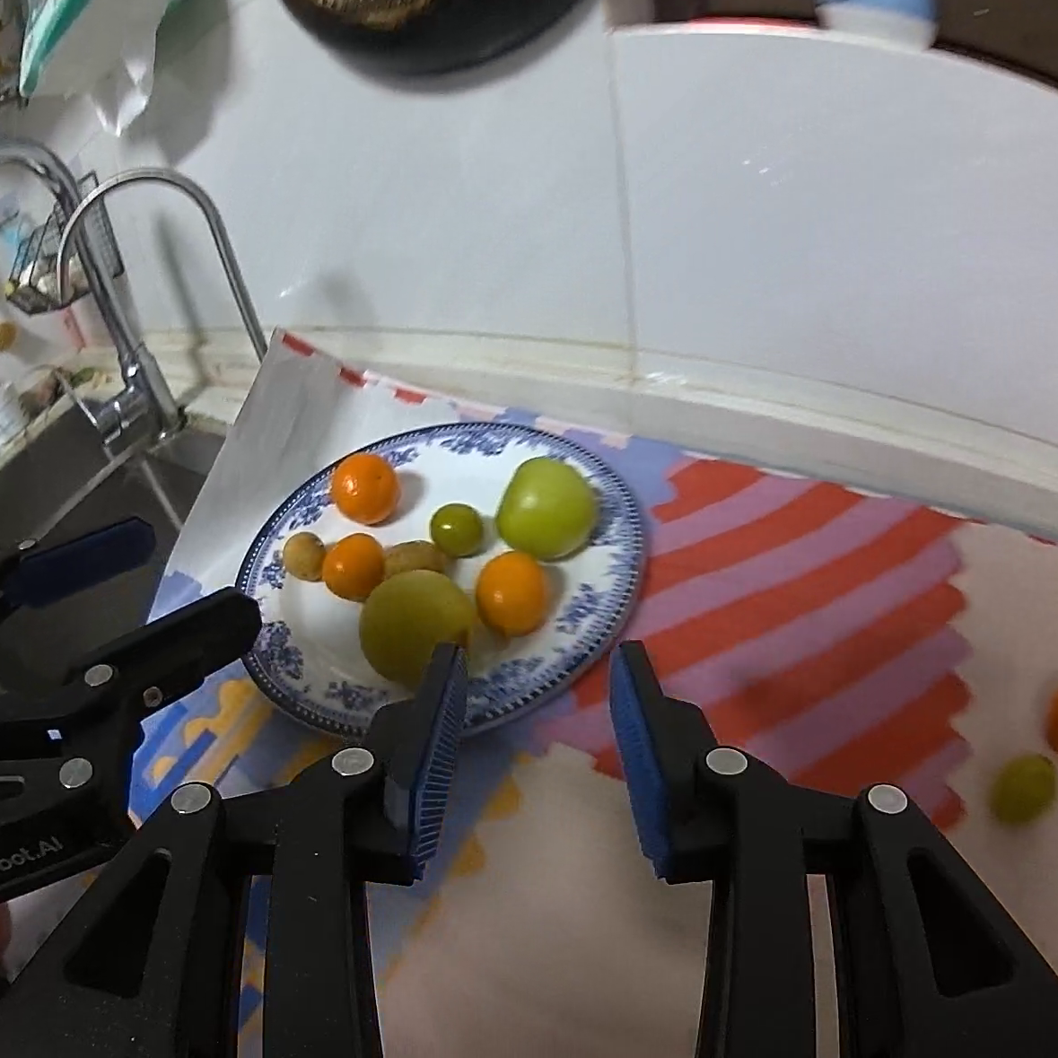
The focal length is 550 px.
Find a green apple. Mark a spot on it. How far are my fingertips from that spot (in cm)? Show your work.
Where the fingertips would meet: at (542, 661), depth ≈ 12.9 cm
Green apple: at (546, 512), depth ≈ 25.1 cm
Forward = object depth - fingertip depth = 25.1 - 12.9 = 12.2 cm
Right of the fingertips ≈ 0.3 cm
Down from the fingertips ≈ -3.5 cm
Total distance = sqrt(forward^2 + right^2 + down^2) = sqrt(12.2^2 + 0.3^2 + (-3.5)^2) = 12.7 cm
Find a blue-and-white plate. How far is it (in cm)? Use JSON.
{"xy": [307, 662], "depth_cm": 23.7}
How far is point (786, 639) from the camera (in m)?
0.22
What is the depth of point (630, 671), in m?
0.11
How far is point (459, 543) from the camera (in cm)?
27.2
